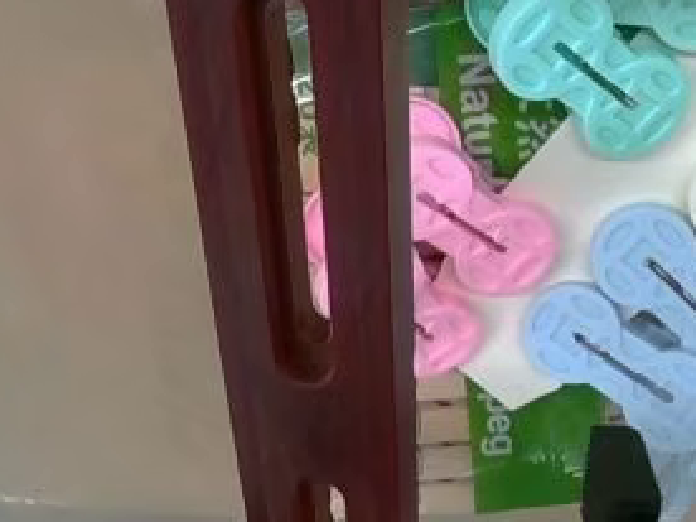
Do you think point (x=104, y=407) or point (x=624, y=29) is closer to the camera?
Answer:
Point (x=624, y=29) is closer to the camera.
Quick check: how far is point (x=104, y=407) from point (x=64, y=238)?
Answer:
approx 7.1 cm
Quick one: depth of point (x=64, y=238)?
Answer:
Close to 32.7 cm.
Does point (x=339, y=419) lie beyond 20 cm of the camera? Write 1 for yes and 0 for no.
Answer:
0
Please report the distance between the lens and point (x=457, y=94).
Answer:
Estimated at 23.1 cm.
